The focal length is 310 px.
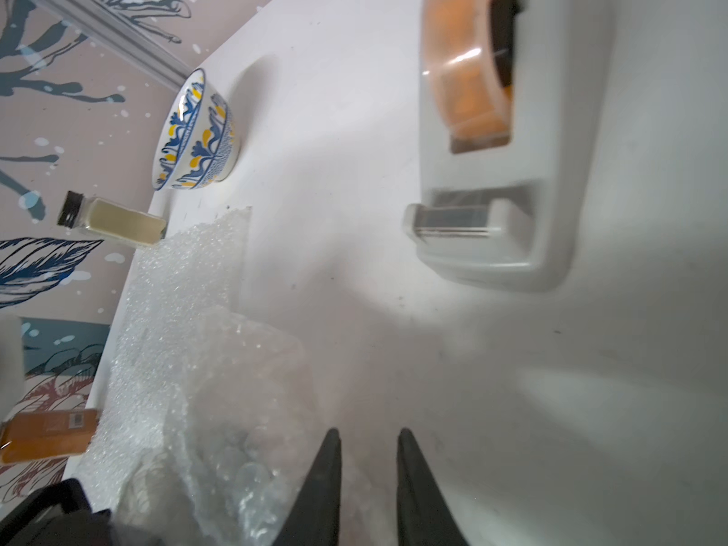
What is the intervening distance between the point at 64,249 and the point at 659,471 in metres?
0.728

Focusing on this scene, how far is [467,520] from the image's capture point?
0.113 meters

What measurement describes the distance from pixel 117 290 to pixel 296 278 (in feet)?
1.795

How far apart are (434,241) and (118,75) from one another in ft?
2.307

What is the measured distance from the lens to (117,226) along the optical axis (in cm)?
39.9

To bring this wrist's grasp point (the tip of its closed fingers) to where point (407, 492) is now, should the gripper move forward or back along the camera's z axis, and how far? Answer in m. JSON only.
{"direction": "back", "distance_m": 0.024}

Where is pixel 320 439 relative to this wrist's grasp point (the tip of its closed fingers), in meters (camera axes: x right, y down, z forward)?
(-0.019, 0.013, 0.030)

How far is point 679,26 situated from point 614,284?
85 millimetres

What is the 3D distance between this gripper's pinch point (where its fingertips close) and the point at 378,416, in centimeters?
5.2

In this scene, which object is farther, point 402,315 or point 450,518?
point 402,315

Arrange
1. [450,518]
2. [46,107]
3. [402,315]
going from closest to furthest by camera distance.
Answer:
[450,518] → [402,315] → [46,107]

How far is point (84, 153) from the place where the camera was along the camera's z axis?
519 millimetres

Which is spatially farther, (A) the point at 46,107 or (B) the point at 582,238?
(A) the point at 46,107

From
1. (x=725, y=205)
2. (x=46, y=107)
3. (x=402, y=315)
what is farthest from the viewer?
(x=46, y=107)

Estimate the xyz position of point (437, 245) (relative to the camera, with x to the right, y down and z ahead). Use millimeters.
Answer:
(26, -9, 106)

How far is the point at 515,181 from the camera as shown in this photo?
10.0 centimetres

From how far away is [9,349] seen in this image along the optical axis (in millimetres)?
88

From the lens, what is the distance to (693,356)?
84mm

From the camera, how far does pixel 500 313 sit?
120 mm

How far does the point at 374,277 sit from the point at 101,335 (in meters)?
0.630

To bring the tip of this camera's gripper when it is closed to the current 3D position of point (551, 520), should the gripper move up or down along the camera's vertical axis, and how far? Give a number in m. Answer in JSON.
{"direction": "down", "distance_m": 0.024}

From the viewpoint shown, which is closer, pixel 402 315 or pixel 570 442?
pixel 570 442

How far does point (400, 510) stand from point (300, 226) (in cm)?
17.3

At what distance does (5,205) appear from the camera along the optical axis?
465 millimetres

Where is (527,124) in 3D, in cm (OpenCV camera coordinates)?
(5.2, -4.4, 9.6)

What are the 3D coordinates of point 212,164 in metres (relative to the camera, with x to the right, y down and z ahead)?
(-0.148, -0.099, 0.300)

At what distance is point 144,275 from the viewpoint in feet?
1.356
